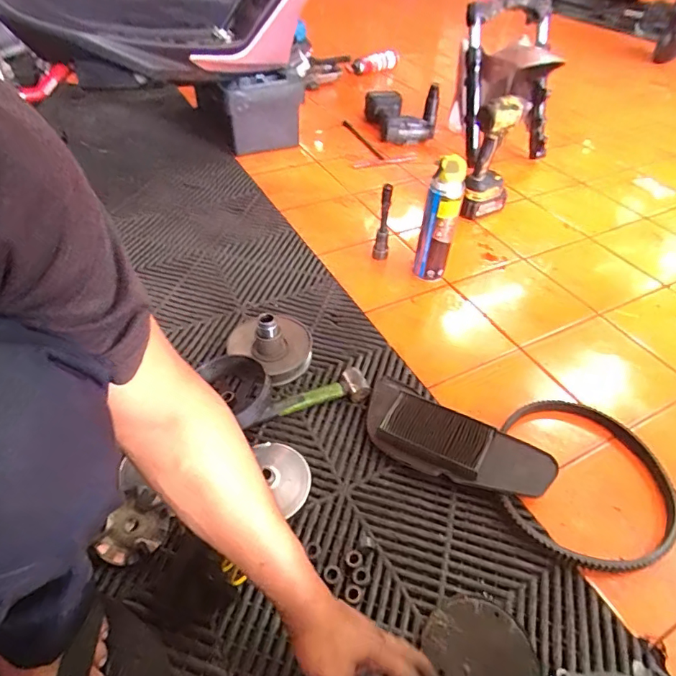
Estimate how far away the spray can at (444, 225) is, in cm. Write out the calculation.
Opposite edges: (454, 154), (426, 280)
Physical size: about 24.3 cm
Size in the image = sqrt((454 - 426)^2 + (280 - 154)^2) = 129 px
Focal length: about 470 px
Distance = focal length * physical size / size in the image = 470 * 24.3 / 129 = 88.5 cm
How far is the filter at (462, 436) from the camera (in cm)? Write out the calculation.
Opposite edges: (367, 408), (547, 490)
Physical size: about 27.6 cm
Size in the image = sqrt((547 - 367)^2 + (490 - 408)^2) = 198 px
Distance = focal length * physical size / size in the image = 470 * 27.6 / 198 = 65.5 cm
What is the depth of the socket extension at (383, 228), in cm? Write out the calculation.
Opposite edges: (389, 184), (378, 260)
Physical size: about 15.7 cm
Size in the image = sqrt((389 - 378)^2 + (260 - 184)^2) = 77 px
Distance = focal length * physical size / size in the image = 470 * 15.7 / 77 = 95.8 cm
